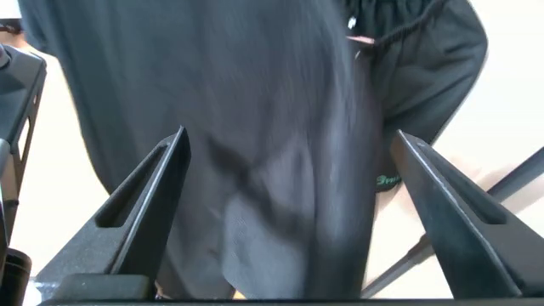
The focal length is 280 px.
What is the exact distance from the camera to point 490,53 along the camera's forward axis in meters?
0.440

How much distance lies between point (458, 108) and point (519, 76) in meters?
0.107

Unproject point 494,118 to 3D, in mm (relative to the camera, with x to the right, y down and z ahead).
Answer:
(391, -61, 471)

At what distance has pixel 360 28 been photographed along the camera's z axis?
48.3 cm

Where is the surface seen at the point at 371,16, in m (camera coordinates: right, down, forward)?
(0.174, -0.235, 0.464)

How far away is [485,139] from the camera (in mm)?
496

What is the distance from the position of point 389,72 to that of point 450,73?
0.108 m

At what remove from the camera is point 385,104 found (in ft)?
1.716

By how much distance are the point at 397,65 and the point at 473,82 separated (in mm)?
139

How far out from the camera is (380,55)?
1.483 ft

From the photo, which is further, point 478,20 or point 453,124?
point 453,124

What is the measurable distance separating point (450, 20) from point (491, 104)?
0.540 ft

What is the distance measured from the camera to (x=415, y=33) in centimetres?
43.0

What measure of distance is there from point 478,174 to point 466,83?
0.609 ft

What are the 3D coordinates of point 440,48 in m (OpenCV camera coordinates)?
(0.285, -0.176, 0.452)

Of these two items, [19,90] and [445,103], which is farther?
[445,103]

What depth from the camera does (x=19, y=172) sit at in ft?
1.174

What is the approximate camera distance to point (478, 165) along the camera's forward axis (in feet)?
1.721

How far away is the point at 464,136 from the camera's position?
0.529 meters

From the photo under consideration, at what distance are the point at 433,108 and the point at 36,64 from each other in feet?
2.311

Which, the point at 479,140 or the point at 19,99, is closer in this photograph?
the point at 19,99
